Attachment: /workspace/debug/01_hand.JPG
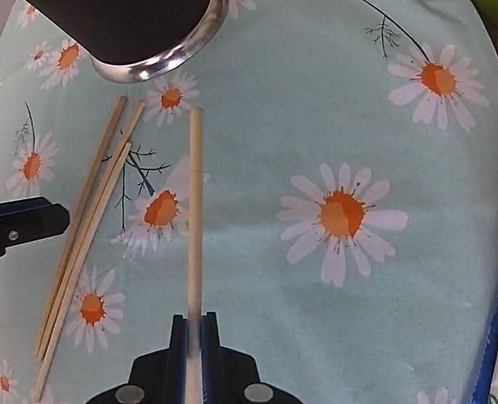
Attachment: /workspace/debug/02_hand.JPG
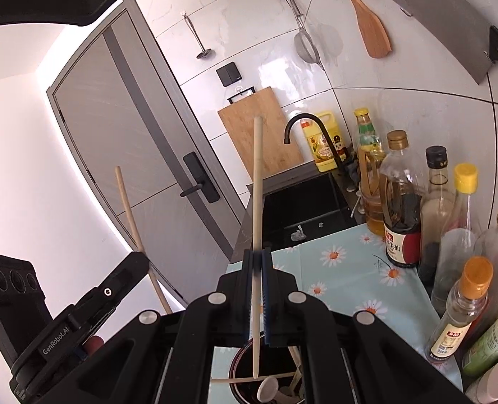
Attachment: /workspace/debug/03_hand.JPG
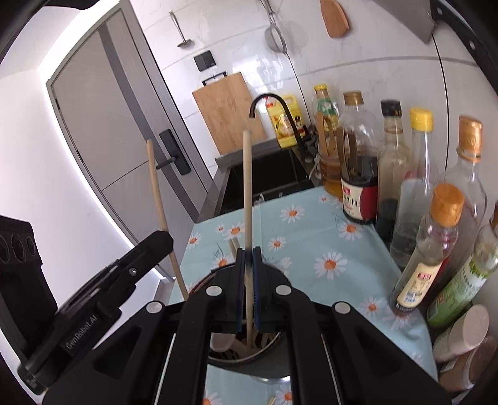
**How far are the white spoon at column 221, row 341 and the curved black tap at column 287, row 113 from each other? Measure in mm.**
781mm

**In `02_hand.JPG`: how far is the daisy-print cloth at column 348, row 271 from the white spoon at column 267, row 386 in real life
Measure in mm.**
332mm

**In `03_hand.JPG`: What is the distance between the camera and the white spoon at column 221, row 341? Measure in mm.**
126mm

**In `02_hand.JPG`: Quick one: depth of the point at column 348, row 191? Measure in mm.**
689mm

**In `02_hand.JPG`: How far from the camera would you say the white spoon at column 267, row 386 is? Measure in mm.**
156mm

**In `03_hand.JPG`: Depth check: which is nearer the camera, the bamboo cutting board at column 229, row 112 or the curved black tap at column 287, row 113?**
the curved black tap

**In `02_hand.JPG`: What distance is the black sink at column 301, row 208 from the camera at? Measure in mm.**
977mm

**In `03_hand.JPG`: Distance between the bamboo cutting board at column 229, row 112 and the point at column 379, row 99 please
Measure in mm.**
720mm

